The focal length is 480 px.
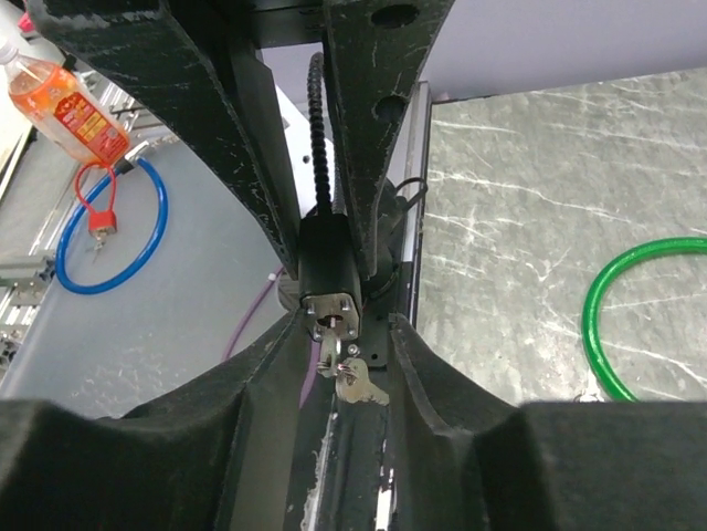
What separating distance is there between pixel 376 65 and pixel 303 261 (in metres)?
0.070

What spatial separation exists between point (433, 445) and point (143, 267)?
63.1cm

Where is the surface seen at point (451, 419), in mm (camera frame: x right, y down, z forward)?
(14, 23, 70)

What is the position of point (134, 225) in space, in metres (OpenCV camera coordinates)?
(-0.303, -0.056, 0.666)

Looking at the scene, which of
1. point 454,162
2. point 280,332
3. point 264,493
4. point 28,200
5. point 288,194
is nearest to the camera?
point 264,493

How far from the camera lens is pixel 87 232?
68.8 centimetres

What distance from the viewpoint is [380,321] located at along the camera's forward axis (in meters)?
0.469

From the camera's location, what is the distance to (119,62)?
0.085 m

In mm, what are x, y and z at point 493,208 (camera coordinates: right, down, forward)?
(149, -61, 507)

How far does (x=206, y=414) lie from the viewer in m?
0.072

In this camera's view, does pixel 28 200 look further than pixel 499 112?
Yes

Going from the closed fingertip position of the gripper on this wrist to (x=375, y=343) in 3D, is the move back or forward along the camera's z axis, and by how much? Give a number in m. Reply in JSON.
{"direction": "forward", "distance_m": 0.309}

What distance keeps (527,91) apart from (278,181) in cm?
56.4

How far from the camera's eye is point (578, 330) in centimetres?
41.6

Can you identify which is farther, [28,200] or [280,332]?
[28,200]

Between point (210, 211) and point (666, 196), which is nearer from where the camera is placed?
point (666, 196)

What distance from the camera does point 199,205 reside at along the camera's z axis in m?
0.647

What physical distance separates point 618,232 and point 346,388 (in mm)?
393

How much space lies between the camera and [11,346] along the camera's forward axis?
0.616 meters

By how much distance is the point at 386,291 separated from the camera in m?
0.483

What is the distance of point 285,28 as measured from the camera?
0.129 metres

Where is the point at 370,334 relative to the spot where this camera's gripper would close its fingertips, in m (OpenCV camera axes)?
(0.020, 0.049, 0.316)

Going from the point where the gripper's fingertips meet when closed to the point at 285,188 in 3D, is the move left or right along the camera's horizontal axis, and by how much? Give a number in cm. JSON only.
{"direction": "left", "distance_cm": 1.8}

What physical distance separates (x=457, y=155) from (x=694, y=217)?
246 millimetres

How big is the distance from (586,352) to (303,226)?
0.339 m

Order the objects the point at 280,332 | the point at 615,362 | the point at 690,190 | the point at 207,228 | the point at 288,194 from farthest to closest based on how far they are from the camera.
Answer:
the point at 207,228 > the point at 690,190 > the point at 615,362 > the point at 288,194 > the point at 280,332

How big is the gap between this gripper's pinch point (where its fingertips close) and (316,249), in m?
0.025
